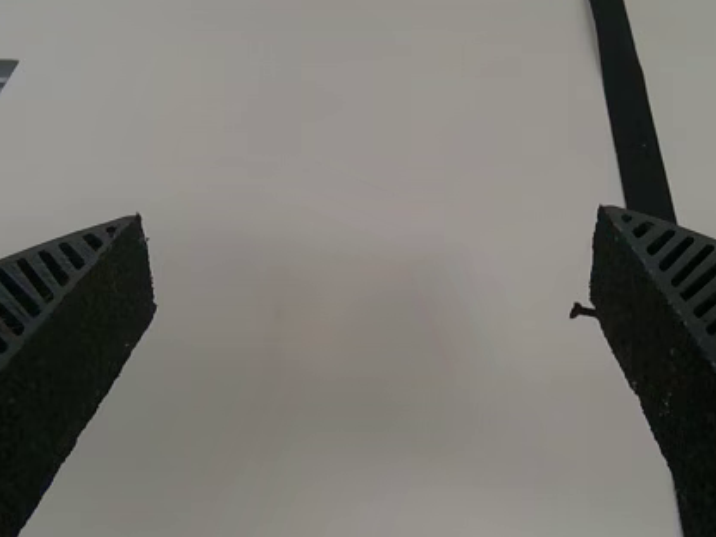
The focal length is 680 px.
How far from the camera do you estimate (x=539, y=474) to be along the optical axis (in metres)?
0.27

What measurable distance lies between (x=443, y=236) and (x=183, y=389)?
0.14 metres

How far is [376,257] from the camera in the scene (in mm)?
327

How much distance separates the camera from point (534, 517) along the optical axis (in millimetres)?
256

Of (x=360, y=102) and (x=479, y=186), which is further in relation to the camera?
(x=360, y=102)

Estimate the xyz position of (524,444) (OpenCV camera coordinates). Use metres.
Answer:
(0.067, 0.071, 0.272)

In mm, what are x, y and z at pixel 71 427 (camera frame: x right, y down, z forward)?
(-41, 23, 101)

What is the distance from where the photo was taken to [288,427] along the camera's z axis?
0.28 metres

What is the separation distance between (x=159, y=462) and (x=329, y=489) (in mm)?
69

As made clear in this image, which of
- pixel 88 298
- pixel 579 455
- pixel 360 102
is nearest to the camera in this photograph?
pixel 88 298

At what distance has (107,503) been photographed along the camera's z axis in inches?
10.67

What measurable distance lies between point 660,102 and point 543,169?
0.299 feet

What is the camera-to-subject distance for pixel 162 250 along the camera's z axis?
33.7 centimetres

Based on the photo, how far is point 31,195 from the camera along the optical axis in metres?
0.36

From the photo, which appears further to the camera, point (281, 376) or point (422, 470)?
point (281, 376)

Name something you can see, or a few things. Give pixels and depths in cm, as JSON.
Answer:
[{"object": "black strip", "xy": [618, 64], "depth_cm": 39.3}]

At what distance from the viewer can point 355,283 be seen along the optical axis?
0.32m

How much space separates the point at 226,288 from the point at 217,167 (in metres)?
0.08
